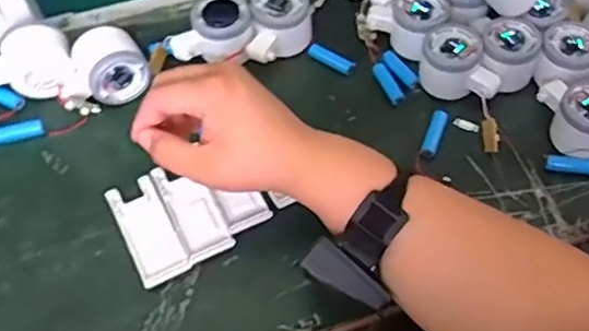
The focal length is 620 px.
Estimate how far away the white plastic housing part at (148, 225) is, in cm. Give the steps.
Edge pixels: (114, 188), (157, 286)
Real size ≈ 9.2 cm
Size in pixels = √((157 - 114)² + (286 - 188)²) = 107 px
Depth = focal length × real size / size in pixels = 620 × 9.2 / 107 = 53.3 cm
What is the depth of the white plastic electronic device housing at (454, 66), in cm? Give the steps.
Edge pixels: (450, 22), (450, 101)
Real size ≈ 7.8 cm
Size in pixels = 101 - 22 = 79 px
Depth = focal length × real size / size in pixels = 620 × 7.8 / 79 = 61.2 cm
